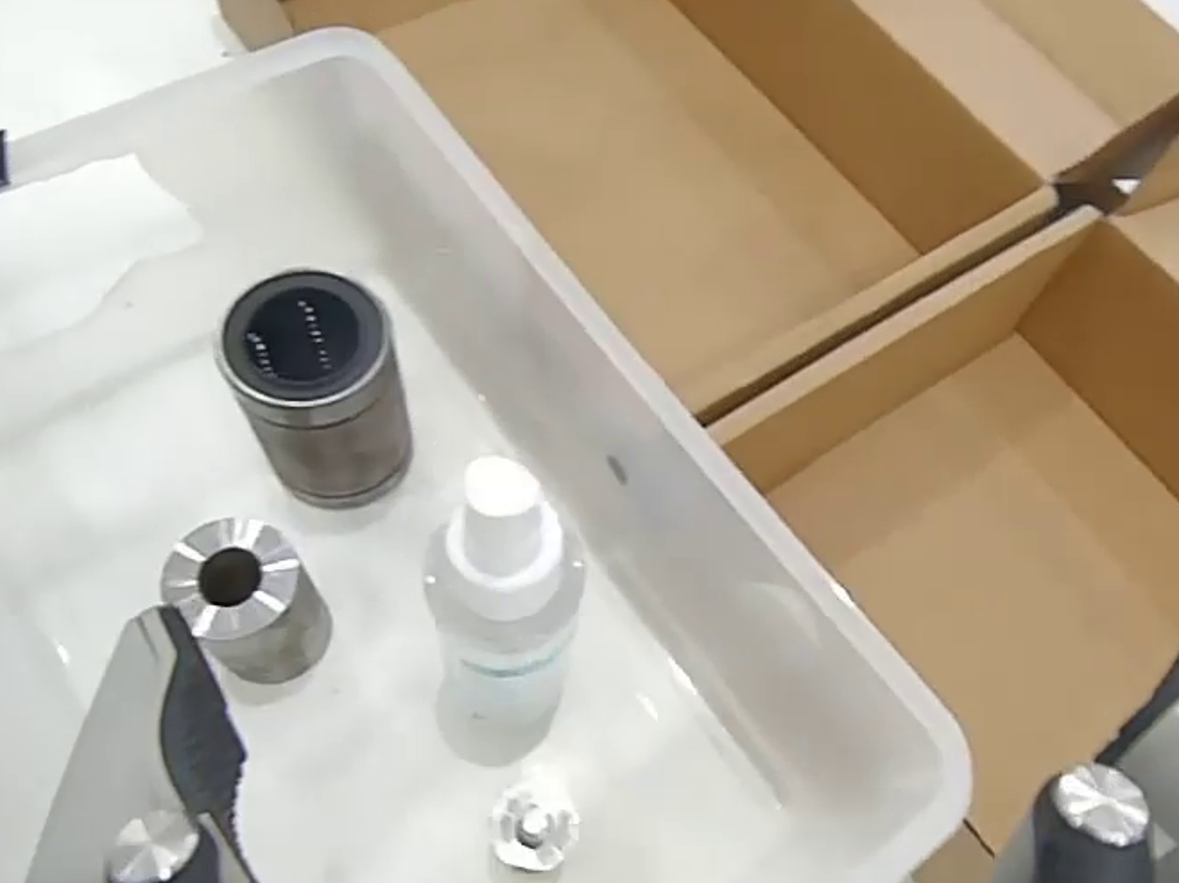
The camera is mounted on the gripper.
Estimate the tiny metal nut's real width, not how big it looks in the image. I need it in m. A rough figure will do. Digits only.
=> 0.03
With the gripper opened to 0.031 m, will the dark cylindrical bearing fit between the fingers?
=> No
Tell me which of the small white bottle and the tiny metal nut is more distant from the lens.
=> tiny metal nut
Find the distance between the short metal collar and the camera. I need it in m. A rough figure will do. Digits only.
=> 0.26
